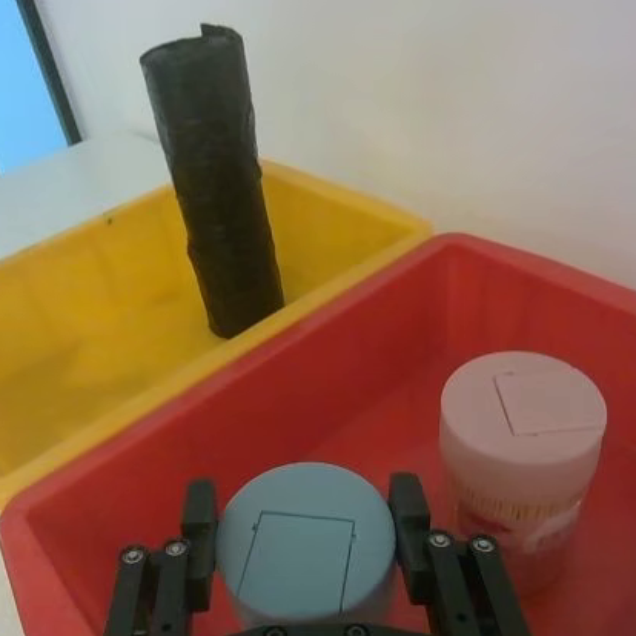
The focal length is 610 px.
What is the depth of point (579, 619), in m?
0.21
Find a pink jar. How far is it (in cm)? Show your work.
Pixel: (523, 453)
Edges: (440, 438), (593, 476)
Apparent span = √((593 - 440)² + (476 - 438)²) = 158 px
Physical span ≈ 4.6 cm
Distance from the camera = focal length · physical span / apparent span = 610 · 4.6 / 158 = 17.8 cm
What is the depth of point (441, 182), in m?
0.37
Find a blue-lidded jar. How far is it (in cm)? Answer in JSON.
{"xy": [286, 546], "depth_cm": 16.4}
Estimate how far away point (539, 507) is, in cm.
18.5
